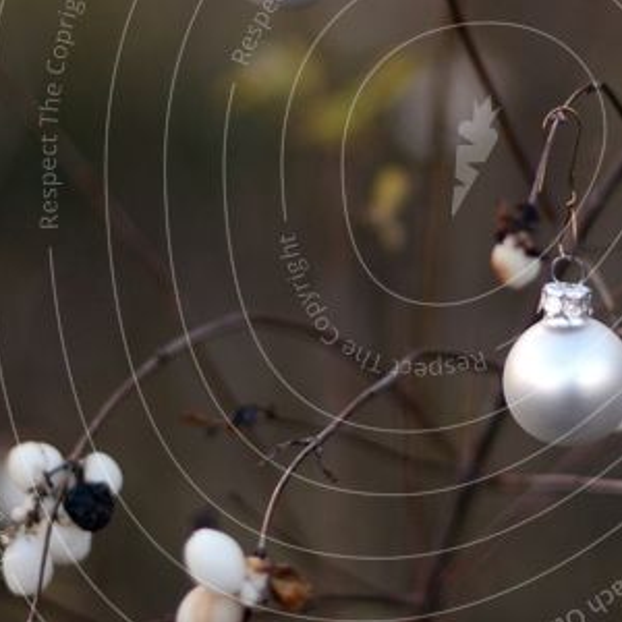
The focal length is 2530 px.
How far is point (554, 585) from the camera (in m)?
0.714
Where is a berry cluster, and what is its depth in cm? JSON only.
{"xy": [54, 511], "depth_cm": 45.7}
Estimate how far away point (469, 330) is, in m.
0.711
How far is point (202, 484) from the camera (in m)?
0.718
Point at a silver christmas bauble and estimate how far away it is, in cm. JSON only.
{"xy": [569, 372], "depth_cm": 42.9}
